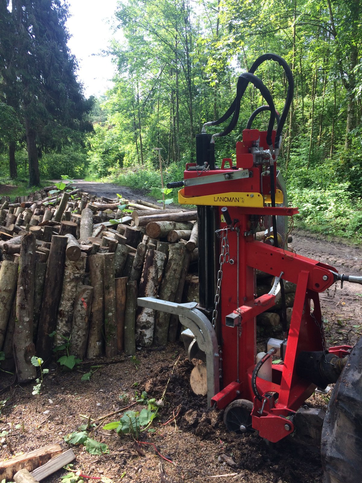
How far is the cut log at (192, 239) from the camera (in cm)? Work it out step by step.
Endpoints: (197, 222), (186, 248)
Actual size ≈ 38.5 cm
Size in pixels = √((197 − 186)² + (248 − 222)²) = 28 px
Focal length ≈ 340 px
Depth = focal length × actual size / size in pixels = 340 × 38.5 / 28 = 467.5 cm
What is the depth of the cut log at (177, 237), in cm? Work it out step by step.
Endpoints: (166, 237), (191, 234)
Actual size ≈ 34.3 cm
Size in pixels = √((191 − 166)² + (237 − 234)²) = 25 px
Depth = focal length × actual size / size in pixels = 340 × 34.3 / 25 = 466.5 cm
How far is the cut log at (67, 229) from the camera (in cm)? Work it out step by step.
Endpoints: (60, 227), (76, 229)
Actual size ≈ 27.5 cm
Size in pixels = √((76 − 60)² + (229 − 227)²) = 16 px
Depth = focal length × actual size / size in pixels = 340 × 27.5 / 16 = 584.4 cm
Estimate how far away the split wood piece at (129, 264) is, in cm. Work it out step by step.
Endpoints: (132, 252), (125, 276)
Actual size ≈ 34.2 cm
Size in pixels = √((132 − 125)² + (276 − 252)²) = 25 px
Depth = focal length × actual size / size in pixels = 340 × 34.2 / 25 = 465.1 cm
